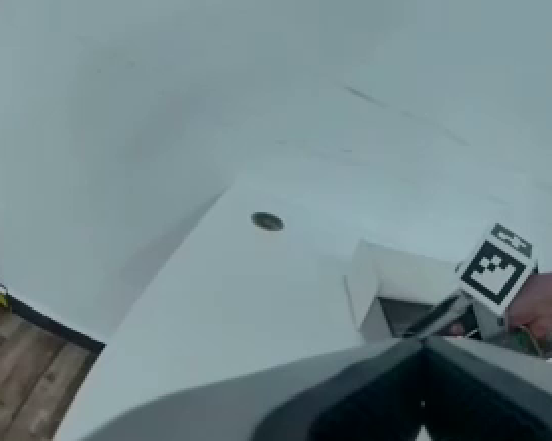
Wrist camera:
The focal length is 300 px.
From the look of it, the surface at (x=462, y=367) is 0.08 m from the camera.
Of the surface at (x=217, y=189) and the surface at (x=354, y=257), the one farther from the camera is the surface at (x=217, y=189).
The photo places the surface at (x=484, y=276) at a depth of 0.25 m.
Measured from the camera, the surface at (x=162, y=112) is 0.69 m away.
